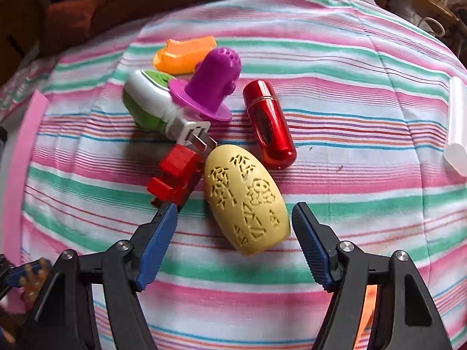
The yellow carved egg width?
About 1.6 inches, judging by the image.

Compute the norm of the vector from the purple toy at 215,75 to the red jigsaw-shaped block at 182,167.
Estimated: 2.6 inches.

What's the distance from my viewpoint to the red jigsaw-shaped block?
It's about 4.8 inches away.

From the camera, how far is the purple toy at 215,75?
The purple toy at 215,75 sits about 5.3 inches away.

